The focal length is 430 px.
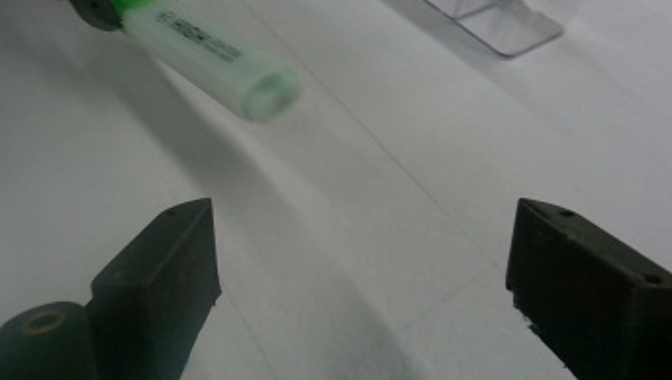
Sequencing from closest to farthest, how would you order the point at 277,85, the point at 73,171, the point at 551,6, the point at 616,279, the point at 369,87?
the point at 616,279
the point at 277,85
the point at 73,171
the point at 369,87
the point at 551,6

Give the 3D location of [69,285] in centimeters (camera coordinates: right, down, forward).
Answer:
(-9.7, 3.5, 15.0)

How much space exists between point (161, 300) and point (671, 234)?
208 mm

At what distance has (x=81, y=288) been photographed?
0.492 feet

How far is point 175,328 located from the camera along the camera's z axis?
0.07 metres

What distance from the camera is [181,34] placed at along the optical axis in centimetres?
16.1

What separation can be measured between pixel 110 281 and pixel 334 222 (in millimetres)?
116

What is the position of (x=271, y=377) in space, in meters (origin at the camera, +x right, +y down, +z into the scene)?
(-0.021, 0.062, 0.139)

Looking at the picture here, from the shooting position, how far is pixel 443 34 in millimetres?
256

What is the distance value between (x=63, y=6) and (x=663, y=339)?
30.2 cm

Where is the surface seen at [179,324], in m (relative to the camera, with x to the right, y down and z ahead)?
(-0.029, 0.025, 0.076)

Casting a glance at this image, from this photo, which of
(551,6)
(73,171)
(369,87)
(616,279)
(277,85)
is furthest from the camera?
(551,6)

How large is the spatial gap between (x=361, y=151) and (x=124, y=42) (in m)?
0.14

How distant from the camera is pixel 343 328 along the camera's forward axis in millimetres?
150

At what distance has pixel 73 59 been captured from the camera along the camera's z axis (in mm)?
218

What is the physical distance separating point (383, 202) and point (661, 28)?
0.23m

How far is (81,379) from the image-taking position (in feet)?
0.17

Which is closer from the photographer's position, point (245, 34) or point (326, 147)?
point (326, 147)

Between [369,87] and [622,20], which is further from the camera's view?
[622,20]

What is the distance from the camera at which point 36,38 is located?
0.23m

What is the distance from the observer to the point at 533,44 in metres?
0.26

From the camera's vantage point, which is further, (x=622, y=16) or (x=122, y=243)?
(x=622, y=16)

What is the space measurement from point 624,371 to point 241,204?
0.456ft
